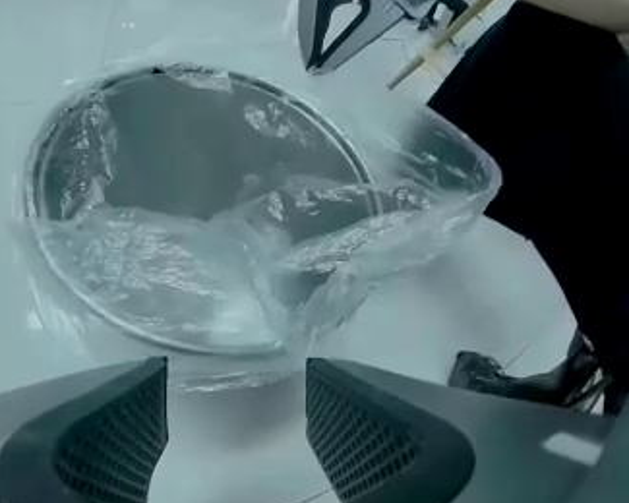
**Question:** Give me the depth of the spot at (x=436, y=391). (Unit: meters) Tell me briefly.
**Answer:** The spot at (x=436, y=391) has a depth from the camera of 0.070 meters.

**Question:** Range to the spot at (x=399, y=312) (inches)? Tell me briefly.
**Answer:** The distance between the lens and the spot at (x=399, y=312) is 24.2 inches.

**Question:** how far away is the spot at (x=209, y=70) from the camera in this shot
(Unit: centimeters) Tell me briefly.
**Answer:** The camera sees the spot at (x=209, y=70) at a depth of 22.0 centimeters.

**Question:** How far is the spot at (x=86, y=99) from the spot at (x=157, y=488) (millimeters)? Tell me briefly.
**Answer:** Straight-line distance, the spot at (x=86, y=99) to the spot at (x=157, y=488): 440 millimeters.

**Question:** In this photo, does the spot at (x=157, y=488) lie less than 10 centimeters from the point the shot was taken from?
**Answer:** no

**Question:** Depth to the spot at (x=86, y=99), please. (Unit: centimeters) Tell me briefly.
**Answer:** From the viewpoint of this photo, the spot at (x=86, y=99) is 15.0 centimeters away.

